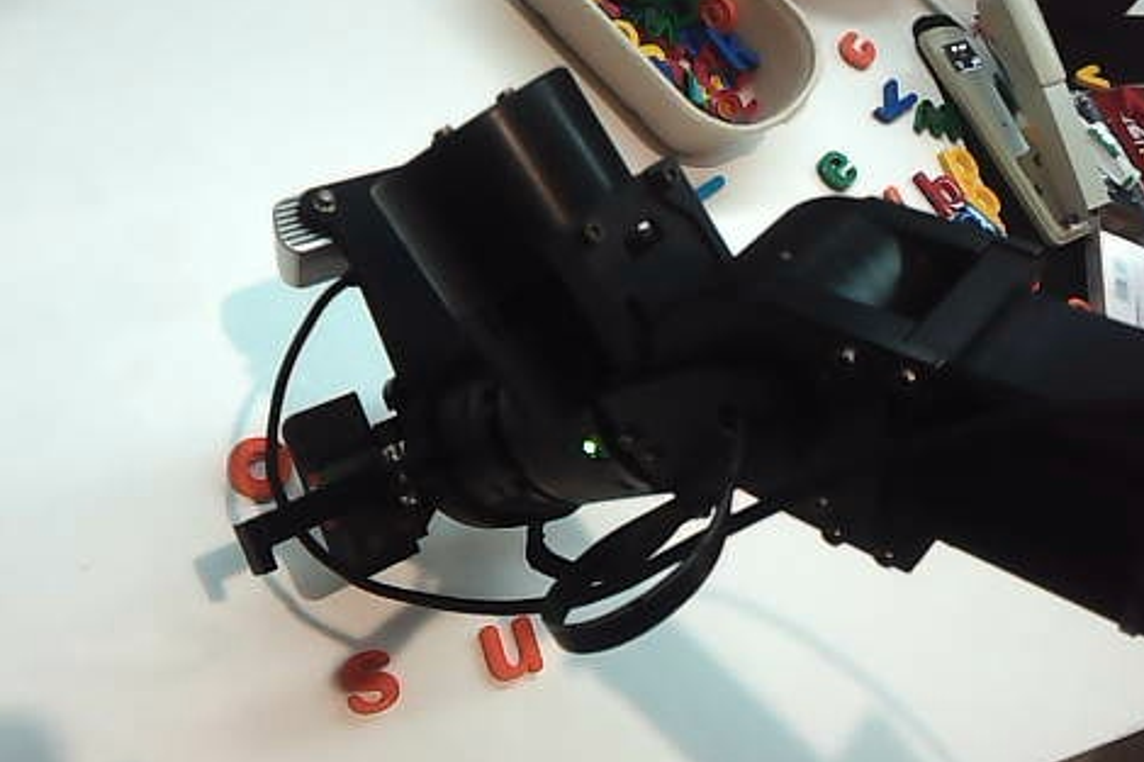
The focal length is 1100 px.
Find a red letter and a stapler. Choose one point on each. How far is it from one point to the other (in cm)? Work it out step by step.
Red letter: at (363, 673), depth ≈ 42.5 cm
Stapler: at (1006, 81), depth ≈ 68.8 cm
Gap in the image plane ≈ 45.4 cm
Depth gap = 68.8 - 42.5 = 26.3 cm
Distance = √(gap in the image plane² + depth gap²) = √(45.4² + 26.3²) = 52.5 cm
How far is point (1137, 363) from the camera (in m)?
0.214
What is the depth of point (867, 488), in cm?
22.8
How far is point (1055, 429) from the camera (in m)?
0.205
